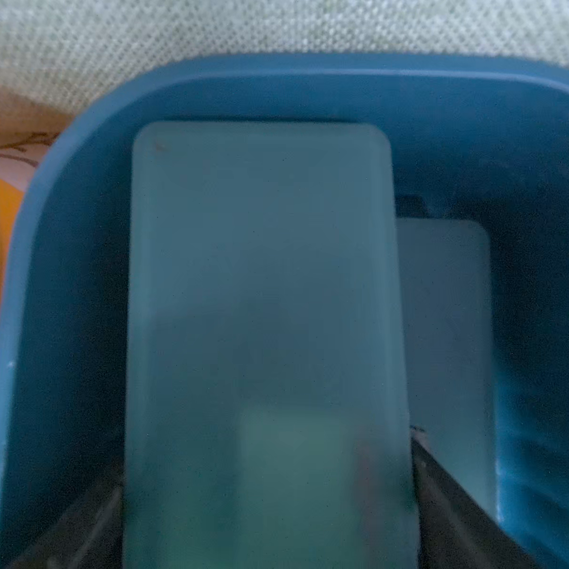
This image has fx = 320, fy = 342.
- I'd like the distance from the camera to the dark green pencil case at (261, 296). Give it in inches.
= 2.9
- From the wrist camera's point of view, how high or low is the dark green pencil case relative to the gripper's aim? Give it in inches. Count up as positive.
= +2.0
